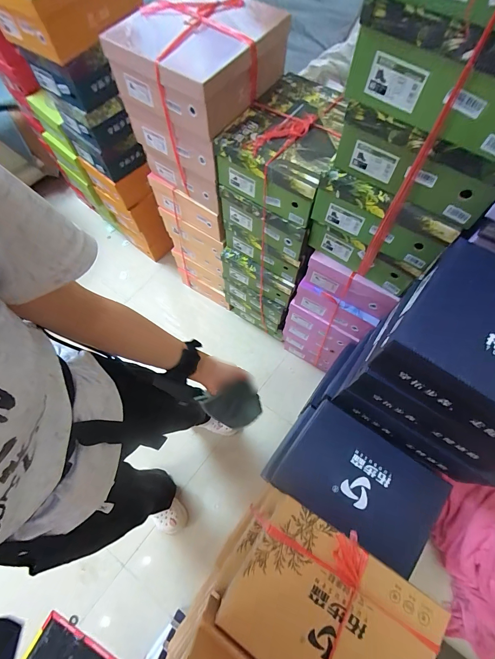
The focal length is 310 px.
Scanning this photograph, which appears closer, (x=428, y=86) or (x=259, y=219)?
(x=428, y=86)

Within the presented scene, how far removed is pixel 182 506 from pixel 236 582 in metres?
0.716

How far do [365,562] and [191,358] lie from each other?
0.453 meters

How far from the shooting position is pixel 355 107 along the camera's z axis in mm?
525

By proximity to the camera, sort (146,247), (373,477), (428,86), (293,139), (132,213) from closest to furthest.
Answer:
1. (428,86)
2. (373,477)
3. (293,139)
4. (132,213)
5. (146,247)

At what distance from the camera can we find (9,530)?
0.837 ft

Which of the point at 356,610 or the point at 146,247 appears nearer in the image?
the point at 356,610

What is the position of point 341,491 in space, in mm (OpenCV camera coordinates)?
(206, 361, 651)

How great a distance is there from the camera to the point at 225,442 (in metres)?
1.245

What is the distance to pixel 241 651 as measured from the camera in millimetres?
442

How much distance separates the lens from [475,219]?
53.6cm

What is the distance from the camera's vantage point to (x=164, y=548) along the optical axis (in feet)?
3.702

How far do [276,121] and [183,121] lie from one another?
22.2 centimetres

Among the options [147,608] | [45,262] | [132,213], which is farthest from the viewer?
[132,213]

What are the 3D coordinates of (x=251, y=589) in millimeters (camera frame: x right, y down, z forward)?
(7, 435, 476)

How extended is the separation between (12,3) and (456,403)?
4.201ft

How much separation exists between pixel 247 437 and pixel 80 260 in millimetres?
1117

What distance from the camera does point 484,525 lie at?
27.33 inches

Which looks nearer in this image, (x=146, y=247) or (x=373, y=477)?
(x=373, y=477)

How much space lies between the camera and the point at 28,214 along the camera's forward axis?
21.3 cm

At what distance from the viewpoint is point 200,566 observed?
3.529 feet

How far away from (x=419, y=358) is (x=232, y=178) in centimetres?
63.7

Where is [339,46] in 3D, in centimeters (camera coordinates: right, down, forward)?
(31.0, -95.0, 111.3)
